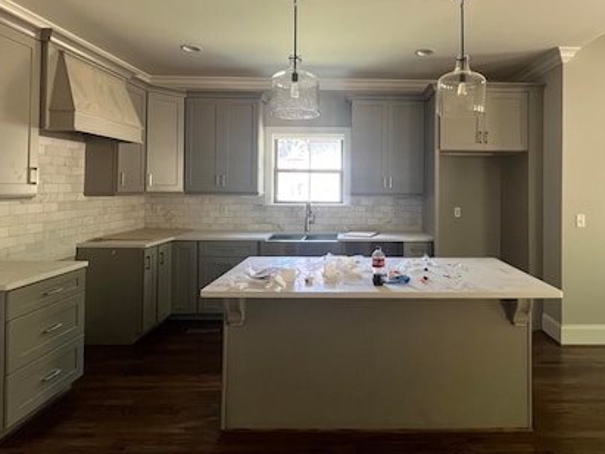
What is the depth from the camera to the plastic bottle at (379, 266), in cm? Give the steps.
Edge pixels: (378, 246), (378, 286)
Real span parallel to the image plane ≈ 24.8 cm
Span in pixels = 286 - 246 = 40 px
Focal length ≈ 410 px
Distance = focal length * real span / span in pixels = 410 * 24.8 / 40 = 254.2 cm
